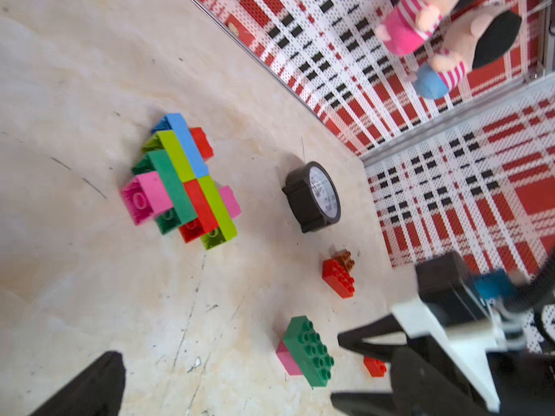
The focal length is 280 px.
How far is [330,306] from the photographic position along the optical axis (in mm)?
445

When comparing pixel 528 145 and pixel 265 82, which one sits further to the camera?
pixel 528 145

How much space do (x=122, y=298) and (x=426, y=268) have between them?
0.211m

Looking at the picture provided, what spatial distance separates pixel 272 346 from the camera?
0.313 m

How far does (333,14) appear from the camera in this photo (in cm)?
55.0

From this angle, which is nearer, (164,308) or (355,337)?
(164,308)

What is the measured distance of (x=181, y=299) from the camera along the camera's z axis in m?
0.241

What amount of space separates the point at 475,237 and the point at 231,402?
28.64 inches

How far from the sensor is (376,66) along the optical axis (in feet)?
2.206

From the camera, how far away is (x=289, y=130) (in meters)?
0.544

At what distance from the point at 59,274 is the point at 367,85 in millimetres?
728

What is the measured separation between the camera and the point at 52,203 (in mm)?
184

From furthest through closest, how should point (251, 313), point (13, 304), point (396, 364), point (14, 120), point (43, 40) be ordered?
point (251, 313) > point (43, 40) > point (14, 120) > point (13, 304) > point (396, 364)

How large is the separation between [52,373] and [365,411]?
0.711 feet

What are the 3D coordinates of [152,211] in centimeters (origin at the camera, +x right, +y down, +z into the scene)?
(-9.9, 0.3, 21.4)

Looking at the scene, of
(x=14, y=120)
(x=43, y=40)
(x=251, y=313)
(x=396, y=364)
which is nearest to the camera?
(x=396, y=364)

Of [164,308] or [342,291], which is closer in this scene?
[164,308]

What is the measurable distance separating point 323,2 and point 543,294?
0.552 m

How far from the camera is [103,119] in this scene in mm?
236

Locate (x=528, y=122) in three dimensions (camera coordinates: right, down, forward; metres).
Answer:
(0.607, -0.196, 0.732)

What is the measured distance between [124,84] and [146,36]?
0.085 m

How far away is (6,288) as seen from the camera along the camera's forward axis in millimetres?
152

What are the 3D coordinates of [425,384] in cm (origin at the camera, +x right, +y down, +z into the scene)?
(4.1, 4.6, 8.2)
